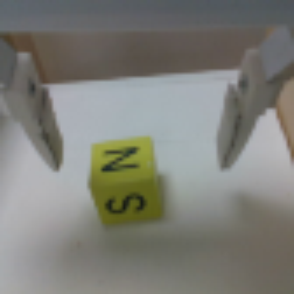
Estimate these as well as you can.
depth at the yellow block: 8 inches
